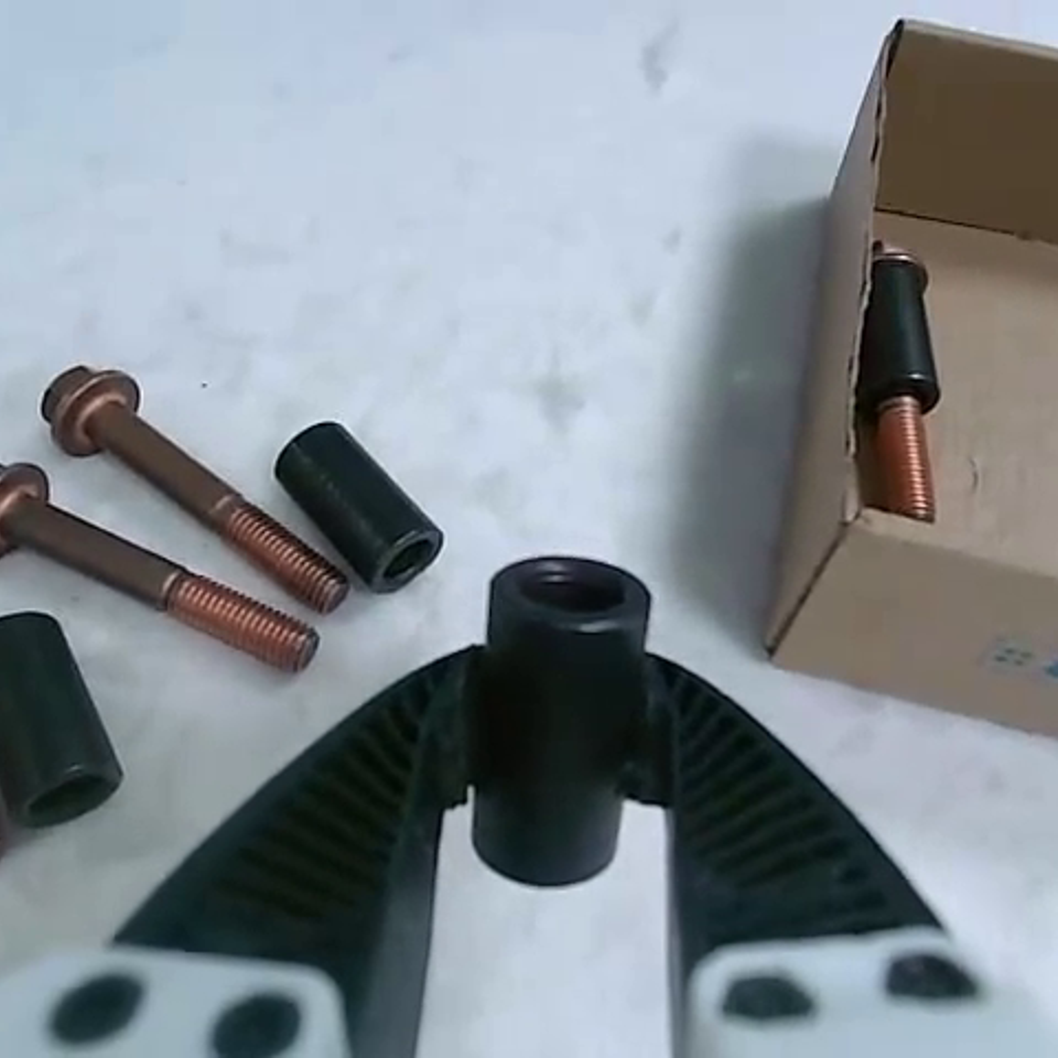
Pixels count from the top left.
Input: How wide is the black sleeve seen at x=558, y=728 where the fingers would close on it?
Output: 2.3cm
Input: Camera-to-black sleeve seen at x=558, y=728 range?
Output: 11.5cm
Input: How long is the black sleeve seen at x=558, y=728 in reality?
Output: 4.0cm
